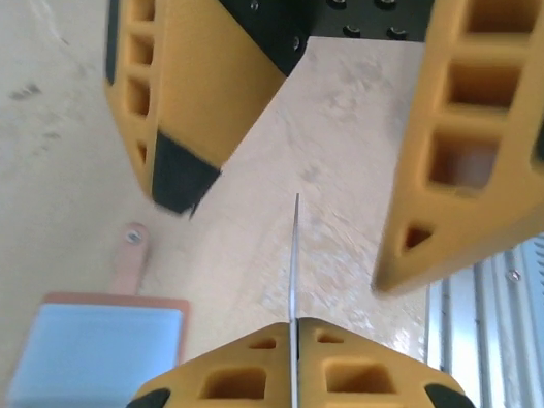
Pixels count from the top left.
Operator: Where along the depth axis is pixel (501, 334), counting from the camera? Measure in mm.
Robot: 320 millimetres
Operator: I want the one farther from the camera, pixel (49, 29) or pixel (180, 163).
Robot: pixel (49, 29)
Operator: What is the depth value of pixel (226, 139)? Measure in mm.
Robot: 126 millimetres
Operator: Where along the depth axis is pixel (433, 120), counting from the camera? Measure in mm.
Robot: 64 millimetres
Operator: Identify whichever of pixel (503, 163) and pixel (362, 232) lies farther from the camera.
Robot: pixel (362, 232)
